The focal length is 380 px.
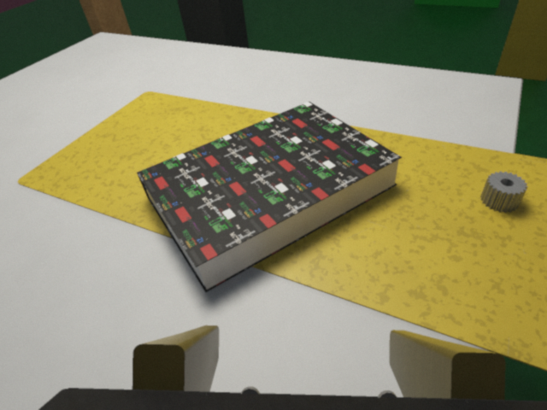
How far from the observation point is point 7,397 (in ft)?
0.869

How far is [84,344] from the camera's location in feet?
0.949

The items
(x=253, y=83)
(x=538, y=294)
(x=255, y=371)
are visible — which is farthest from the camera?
(x=253, y=83)

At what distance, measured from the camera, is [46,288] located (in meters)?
0.332

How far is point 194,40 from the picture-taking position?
8.077 feet

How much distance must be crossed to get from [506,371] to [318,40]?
232.5 centimetres

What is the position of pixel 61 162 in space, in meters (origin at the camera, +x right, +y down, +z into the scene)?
(-0.266, -0.053, 0.474)

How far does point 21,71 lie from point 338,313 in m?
0.763

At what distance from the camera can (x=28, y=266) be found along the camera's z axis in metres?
0.354

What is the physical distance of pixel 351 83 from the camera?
562 mm

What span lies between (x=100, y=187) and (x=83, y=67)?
396mm

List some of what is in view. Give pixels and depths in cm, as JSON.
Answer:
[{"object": "gear", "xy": [503, 191], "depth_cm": 33.2}, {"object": "book", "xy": [265, 189], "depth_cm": 34.6}]

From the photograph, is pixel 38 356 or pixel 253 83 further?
pixel 253 83

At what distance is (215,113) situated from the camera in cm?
53.0

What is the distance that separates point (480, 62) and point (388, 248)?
90.41 inches

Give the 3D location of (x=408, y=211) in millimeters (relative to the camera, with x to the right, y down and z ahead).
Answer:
(129, 6, 357)

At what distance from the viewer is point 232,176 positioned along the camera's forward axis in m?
0.364

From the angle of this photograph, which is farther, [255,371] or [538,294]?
[538,294]
